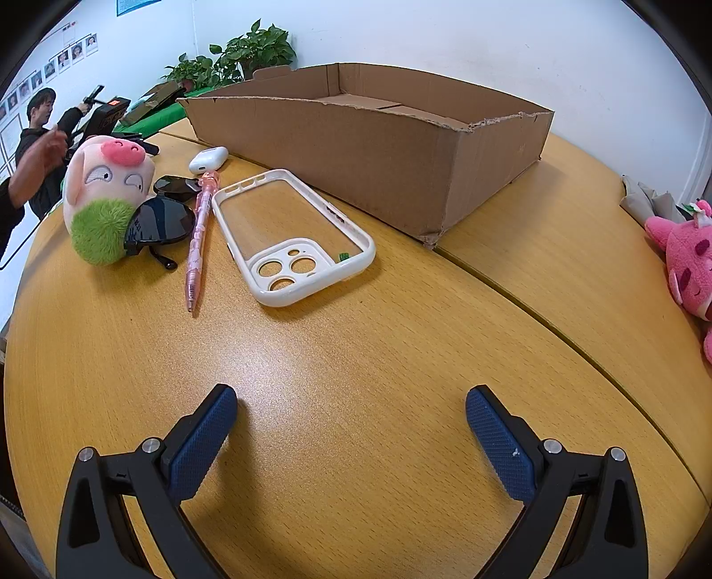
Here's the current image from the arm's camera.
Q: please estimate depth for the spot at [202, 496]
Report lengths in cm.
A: 8.6 centimetres.
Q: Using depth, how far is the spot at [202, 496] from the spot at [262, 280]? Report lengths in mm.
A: 120 millimetres.
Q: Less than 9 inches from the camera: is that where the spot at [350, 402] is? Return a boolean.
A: True
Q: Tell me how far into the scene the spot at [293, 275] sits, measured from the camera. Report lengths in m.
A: 0.156 metres.
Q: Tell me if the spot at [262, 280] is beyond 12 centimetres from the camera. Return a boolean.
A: True
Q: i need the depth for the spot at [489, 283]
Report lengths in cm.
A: 15.7 centimetres.
